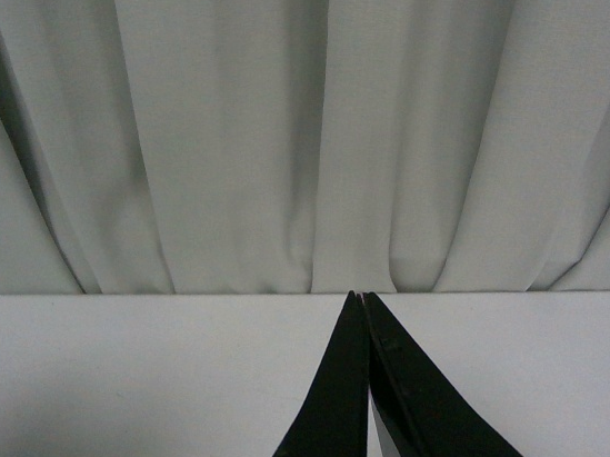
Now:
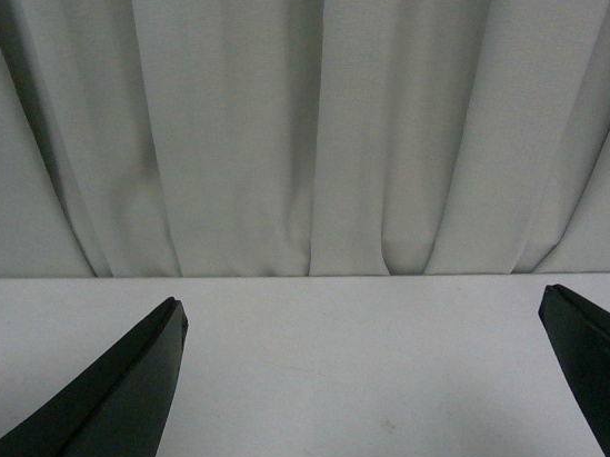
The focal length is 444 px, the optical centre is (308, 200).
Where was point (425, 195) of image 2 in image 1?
[436, 210]
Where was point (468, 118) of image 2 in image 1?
[486, 129]
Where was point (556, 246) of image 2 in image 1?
[576, 263]
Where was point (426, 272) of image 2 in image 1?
[436, 290]
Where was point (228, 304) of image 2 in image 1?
[224, 324]
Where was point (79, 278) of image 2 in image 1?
[65, 295]
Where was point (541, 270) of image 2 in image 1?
[559, 288]
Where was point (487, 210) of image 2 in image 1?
[503, 227]
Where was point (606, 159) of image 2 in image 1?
out of view
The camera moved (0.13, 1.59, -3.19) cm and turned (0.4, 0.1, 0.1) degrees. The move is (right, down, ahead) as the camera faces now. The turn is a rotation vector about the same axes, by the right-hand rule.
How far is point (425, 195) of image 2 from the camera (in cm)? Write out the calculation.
Same point in image 1: (436, 210)
Lens distortion: small
Without the rotation = (436, 210) rotated by (-0.4, -0.1, -0.1) degrees = (435, 213)
Parallax in y = 213 − 195 = 18 px
Pixels from centre = 213 − 200 = 13 px
Depth = (focal length × move down − pixels from centre × move ahead) ÷ parallax = (444 × 1.59 − 13 × (-3.19)) ÷ 18 = (705.96 − (-41.47)) ÷ 18 = 747.43 ÷ 18 = 41.5 cm
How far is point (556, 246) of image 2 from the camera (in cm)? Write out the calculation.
Same point in image 1: (576, 263)
Lens distortion: small
Without the rotation = (576, 263) rotated by (-0.4, -0.1, -0.1) degrees = (575, 266)
Parallax in y = 266 − 246 = 20 px
Pixels from centre = 266 − 200 = 66 px
Depth = (focal length × move down − pixels from centre × move ahead) ÷ parallax = (444 × 1.59 − 66 × (-3.19)) ÷ 20 = (705.96 − (-210.54)) ÷ 20 = 916.5 ÷ 20 = 45.8 cm
